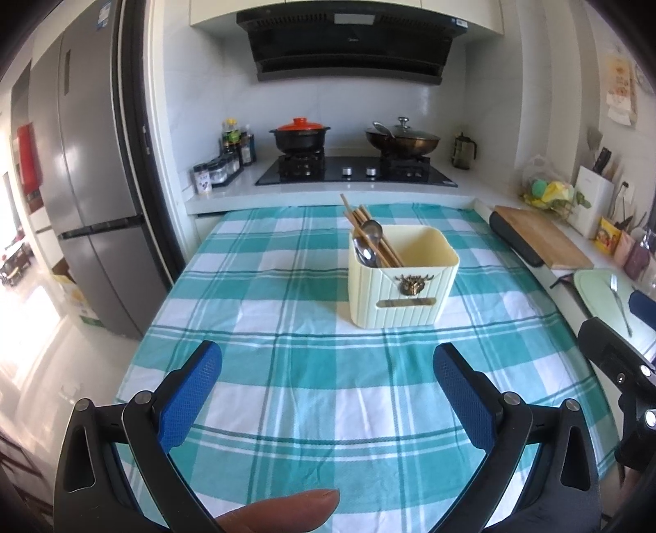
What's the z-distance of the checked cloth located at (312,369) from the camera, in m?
Close to 0.349 metres.
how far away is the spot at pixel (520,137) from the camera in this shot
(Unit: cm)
Roughly 66.3 centimetres from the viewpoint.
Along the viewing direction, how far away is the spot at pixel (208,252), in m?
I'd estimate 0.608 metres.
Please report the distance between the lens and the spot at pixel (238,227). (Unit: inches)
Depth: 27.9 inches.
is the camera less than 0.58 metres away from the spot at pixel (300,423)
Yep.
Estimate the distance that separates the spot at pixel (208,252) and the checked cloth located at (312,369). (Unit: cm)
Looks like 43.0 centimetres.
